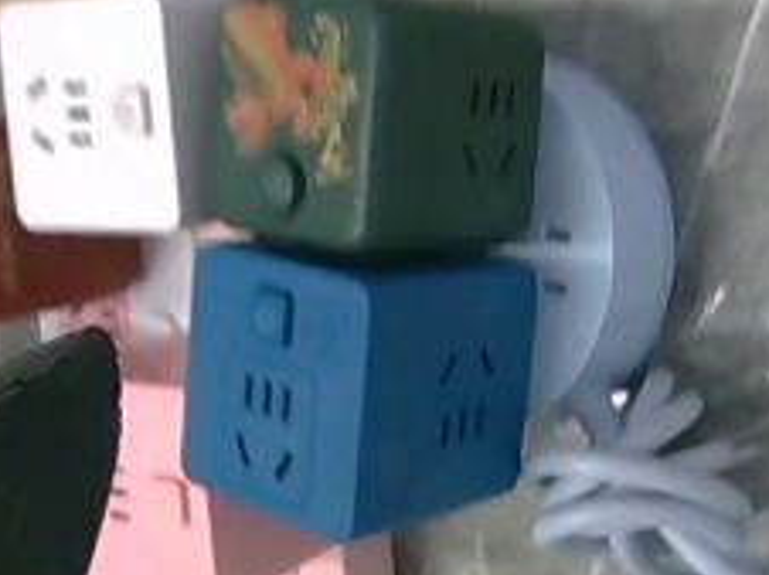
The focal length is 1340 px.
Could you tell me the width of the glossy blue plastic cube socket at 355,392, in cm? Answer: Approx. 8.0 cm
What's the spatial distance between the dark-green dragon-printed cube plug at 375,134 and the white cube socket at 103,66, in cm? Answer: Approx. 8.6 cm
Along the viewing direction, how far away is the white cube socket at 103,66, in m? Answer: Approx. 0.326 m
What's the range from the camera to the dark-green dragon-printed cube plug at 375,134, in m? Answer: Approx. 0.282 m
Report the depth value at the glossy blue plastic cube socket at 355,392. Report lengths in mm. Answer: Approx. 285 mm
